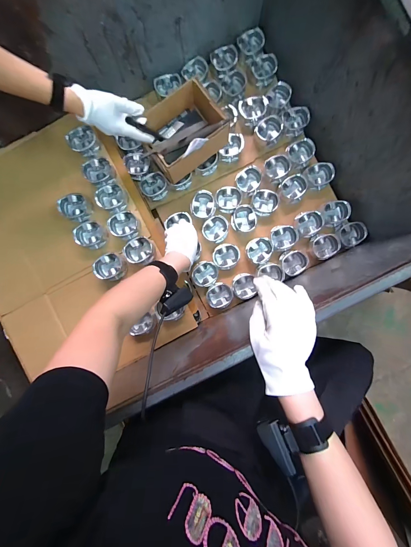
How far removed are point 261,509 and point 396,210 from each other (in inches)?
25.39

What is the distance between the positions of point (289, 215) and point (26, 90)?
2.166 ft

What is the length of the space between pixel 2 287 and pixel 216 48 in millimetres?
906

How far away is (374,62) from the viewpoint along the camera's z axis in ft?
1.535

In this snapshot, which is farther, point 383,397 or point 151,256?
point 383,397

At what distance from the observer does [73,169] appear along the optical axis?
0.720 meters

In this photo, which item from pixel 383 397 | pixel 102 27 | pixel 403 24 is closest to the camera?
pixel 403 24

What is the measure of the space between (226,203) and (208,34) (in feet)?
1.459

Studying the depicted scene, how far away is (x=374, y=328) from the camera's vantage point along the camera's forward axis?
3.348ft

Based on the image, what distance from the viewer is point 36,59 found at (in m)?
0.523

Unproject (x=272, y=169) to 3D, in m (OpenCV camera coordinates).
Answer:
(0.194, -0.299, 0.711)

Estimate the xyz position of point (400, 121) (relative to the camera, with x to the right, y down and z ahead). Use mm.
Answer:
(379, -295, 477)

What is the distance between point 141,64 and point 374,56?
0.548 metres

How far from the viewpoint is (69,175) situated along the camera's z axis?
72.1cm

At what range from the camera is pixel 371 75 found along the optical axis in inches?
19.10

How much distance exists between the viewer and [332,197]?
2.399 feet

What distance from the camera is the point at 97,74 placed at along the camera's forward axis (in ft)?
2.064

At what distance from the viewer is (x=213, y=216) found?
0.709m

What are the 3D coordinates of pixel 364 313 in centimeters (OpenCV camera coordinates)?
(65.8, 16.5, 101.9)

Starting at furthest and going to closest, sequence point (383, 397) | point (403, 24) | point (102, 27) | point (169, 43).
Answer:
point (383, 397)
point (169, 43)
point (102, 27)
point (403, 24)

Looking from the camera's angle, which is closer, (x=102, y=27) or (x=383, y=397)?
(x=102, y=27)

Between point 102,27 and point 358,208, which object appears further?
point 358,208

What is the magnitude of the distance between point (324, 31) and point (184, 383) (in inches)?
30.35
